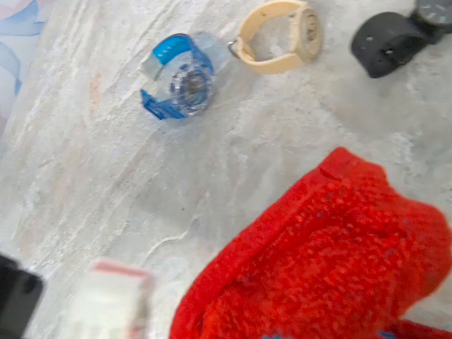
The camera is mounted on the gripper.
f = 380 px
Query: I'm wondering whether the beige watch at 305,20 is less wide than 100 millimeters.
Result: yep
